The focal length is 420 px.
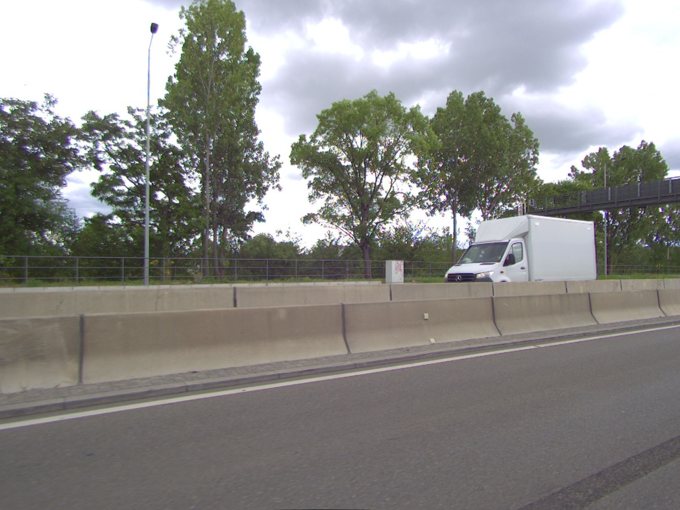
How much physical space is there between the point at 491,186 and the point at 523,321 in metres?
36.9

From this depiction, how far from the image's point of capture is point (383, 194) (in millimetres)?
35986

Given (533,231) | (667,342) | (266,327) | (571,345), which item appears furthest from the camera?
(533,231)

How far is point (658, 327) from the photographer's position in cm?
974

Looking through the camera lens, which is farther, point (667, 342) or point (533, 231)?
point (533, 231)

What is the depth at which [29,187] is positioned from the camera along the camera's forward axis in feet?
68.2

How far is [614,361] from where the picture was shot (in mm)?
6433

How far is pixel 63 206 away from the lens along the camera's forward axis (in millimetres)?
27186

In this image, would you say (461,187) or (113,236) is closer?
(113,236)

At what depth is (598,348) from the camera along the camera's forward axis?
721 cm

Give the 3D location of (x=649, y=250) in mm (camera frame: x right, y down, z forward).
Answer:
(51799, -777, 71744)

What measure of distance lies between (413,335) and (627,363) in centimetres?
312

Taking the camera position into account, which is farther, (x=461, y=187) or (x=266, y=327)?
(x=461, y=187)

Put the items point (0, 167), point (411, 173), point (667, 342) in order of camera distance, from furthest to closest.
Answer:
point (411, 173) > point (0, 167) > point (667, 342)

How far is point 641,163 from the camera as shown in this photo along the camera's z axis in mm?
55272

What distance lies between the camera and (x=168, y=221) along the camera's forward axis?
25.8 meters

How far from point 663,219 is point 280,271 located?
69.2 m

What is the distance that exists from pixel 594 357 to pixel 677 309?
8468 millimetres

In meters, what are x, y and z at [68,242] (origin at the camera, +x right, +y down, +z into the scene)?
(-17.01, -0.76, 25.71)

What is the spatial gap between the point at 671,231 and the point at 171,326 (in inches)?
3423

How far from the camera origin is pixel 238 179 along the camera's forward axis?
2551cm

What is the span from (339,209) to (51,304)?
120 feet

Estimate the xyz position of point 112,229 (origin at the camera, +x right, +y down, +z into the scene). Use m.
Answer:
(-14.32, -1.57, 25.93)
